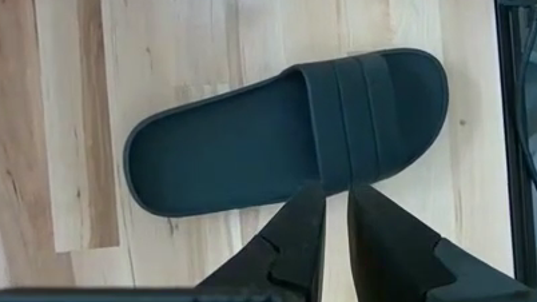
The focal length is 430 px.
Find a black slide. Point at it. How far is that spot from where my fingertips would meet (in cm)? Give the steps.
Where the fingertips would meet: pixel (343, 204), depth ≈ 11.0 cm
Black slide: pixel (331, 124), depth ≈ 28.3 cm
Forward = object depth − fingertip depth = 28.3 − 11.0 = 17.3 cm
Right of the fingertips ≈ 0.8 cm
Down from the fingertips ≈ -2.1 cm
Straight-line distance = √(forward² + right² + down²) = √(17.3² + 0.8² + (-2.1)²) = 17.4 cm
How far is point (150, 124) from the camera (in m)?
0.293
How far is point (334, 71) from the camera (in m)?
0.286
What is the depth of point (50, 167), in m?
0.308
